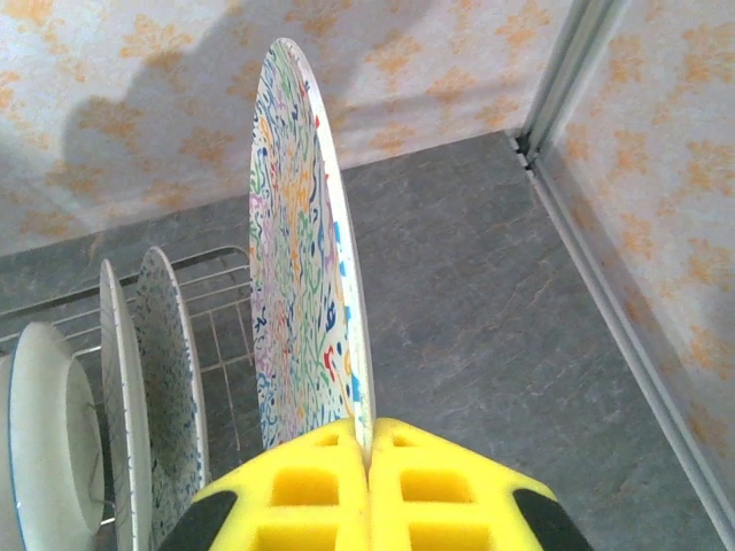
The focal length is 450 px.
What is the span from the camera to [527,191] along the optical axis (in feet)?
1.879

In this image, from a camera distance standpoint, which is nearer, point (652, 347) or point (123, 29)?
point (123, 29)

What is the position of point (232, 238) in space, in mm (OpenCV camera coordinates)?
(-172, -41, 553)

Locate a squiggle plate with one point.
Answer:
(301, 253)

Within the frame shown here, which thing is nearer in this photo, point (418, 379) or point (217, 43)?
point (217, 43)

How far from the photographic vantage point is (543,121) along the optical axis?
1.902ft

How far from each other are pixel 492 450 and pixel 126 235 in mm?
494

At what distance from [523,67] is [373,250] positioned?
278mm

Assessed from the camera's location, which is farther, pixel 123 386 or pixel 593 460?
pixel 593 460

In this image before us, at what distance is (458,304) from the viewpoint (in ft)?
1.679

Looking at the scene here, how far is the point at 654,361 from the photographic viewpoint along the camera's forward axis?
1.666 feet

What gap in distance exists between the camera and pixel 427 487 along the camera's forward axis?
7.1cm

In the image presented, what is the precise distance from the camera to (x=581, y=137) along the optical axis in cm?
55.2

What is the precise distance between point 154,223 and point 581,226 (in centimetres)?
55.0

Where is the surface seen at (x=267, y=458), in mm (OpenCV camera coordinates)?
(-17, 30, 72)

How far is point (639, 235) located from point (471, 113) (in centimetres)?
24.8

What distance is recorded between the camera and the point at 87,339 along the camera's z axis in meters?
0.498

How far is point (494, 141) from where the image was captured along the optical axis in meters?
0.607
